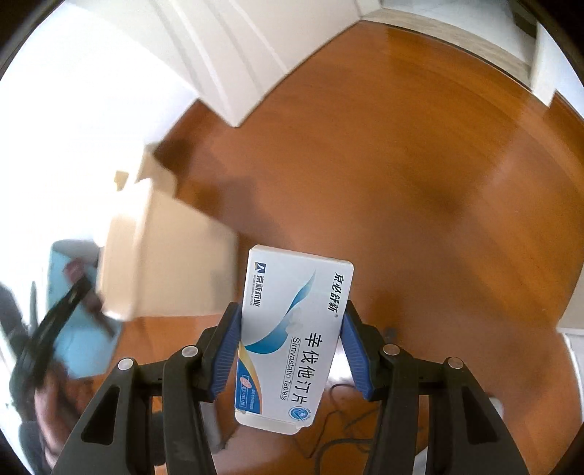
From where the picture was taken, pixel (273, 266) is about 11 cm away.
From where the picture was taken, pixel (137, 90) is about 50 cm away.
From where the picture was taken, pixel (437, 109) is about 38 cm away.
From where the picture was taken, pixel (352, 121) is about 47 cm away.
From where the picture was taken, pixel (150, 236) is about 31 cm away.
